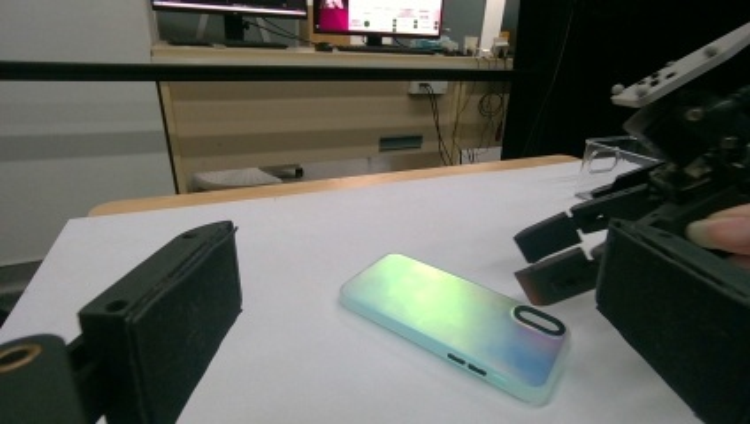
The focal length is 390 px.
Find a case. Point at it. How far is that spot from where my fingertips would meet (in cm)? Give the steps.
Where the fingertips would meet: pixel (408, 237), depth ≈ 11.4 cm
Case: pixel (451, 318), depth ≈ 25.4 cm
Ahead = object depth - fingertip depth = 25.4 - 11.4 = 14.0 cm
Right of the fingertips ≈ 4.1 cm
Down from the fingertips ≈ 6.3 cm
Straight-line distance = sqrt(ahead^2 + right^2 + down^2) = sqrt(14.0^2 + 4.1^2 + 6.3^2) = 15.9 cm
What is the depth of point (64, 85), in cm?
112.3
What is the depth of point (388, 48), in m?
1.83
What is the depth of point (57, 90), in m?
1.12
